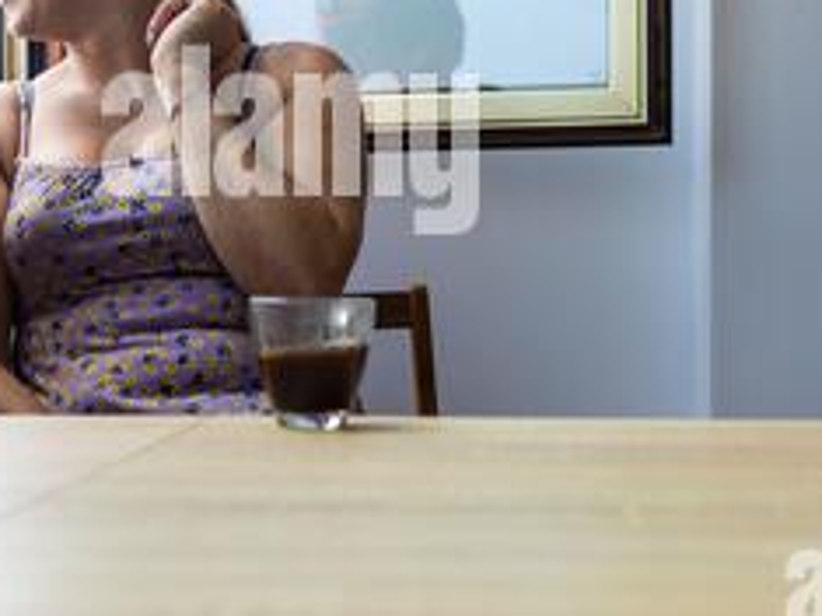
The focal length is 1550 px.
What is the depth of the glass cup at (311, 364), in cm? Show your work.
Opposite edges: (314, 297), (314, 430)
Actual size ≈ 9.0 cm
Apparent size = 430 − 297 = 133 px
Distance from the camera = focal length × actual size / apparent size = 1550 × 9.0 / 133 = 104.9 cm
